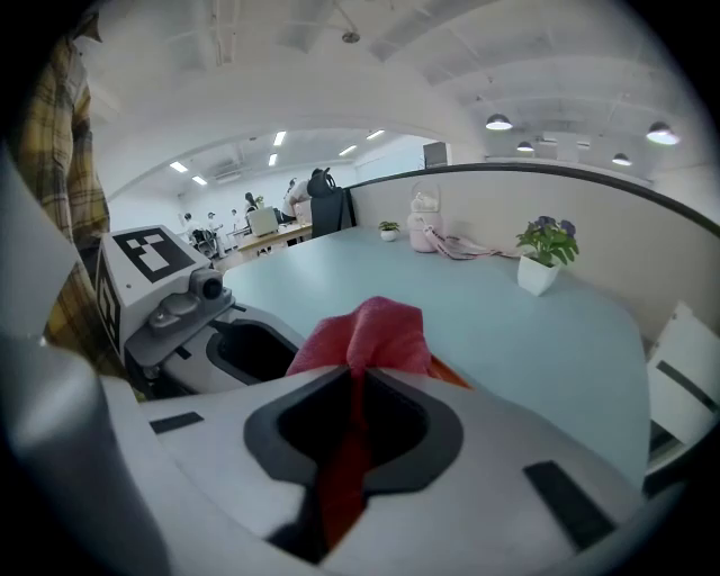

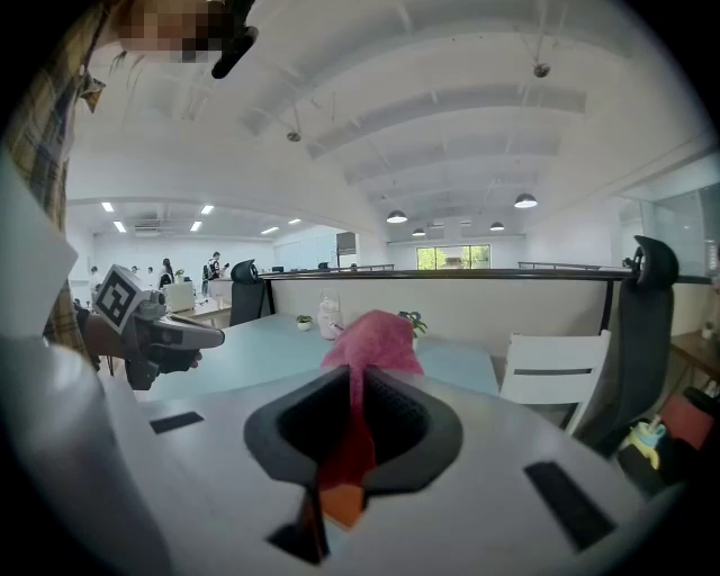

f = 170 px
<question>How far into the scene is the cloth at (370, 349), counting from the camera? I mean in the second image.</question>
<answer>0.106 metres.</answer>
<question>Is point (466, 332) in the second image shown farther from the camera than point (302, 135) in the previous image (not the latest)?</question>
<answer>No.</answer>
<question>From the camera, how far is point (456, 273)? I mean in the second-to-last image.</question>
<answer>0.366 metres.</answer>
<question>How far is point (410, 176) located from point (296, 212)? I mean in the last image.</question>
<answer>2.996 metres.</answer>
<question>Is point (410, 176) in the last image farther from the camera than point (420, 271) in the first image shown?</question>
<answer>Yes.</answer>
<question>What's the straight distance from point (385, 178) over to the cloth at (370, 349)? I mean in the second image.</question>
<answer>4.912 metres.</answer>
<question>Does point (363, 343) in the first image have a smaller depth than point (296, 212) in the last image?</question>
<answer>Yes.</answer>
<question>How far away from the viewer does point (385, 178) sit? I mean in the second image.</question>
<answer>4.070 metres.</answer>
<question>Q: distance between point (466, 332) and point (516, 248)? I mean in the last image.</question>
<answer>5.965 metres.</answer>
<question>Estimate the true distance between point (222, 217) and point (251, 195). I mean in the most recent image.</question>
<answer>2.978 metres.</answer>
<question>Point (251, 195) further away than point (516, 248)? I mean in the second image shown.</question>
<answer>No.</answer>
